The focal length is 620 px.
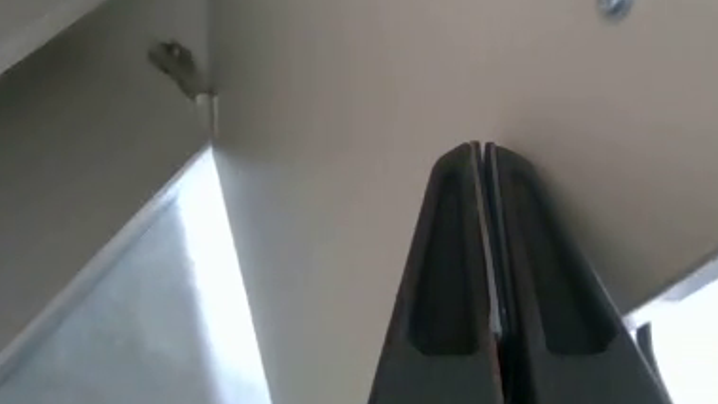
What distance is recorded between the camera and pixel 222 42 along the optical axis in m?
0.524

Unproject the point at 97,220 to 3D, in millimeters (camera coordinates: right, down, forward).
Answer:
(-233, 17, 591)

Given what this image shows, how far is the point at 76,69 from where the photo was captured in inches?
25.48

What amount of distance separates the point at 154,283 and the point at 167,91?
226 millimetres

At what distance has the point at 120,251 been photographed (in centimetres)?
75.2

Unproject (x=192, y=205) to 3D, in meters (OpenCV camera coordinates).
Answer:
(-0.201, 0.005, 0.793)

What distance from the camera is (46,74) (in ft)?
2.093

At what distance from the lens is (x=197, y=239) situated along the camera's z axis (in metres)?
0.776

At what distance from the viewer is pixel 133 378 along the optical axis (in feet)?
2.262

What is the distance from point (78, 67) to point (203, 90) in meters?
0.131

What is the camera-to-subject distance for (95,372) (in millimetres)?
686

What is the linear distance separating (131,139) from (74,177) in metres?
0.062

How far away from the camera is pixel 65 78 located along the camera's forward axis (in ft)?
2.102

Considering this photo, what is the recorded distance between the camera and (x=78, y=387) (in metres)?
0.677

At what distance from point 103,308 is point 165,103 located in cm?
24.1

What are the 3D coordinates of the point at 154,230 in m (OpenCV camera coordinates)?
(-0.239, 0.034, 0.770)
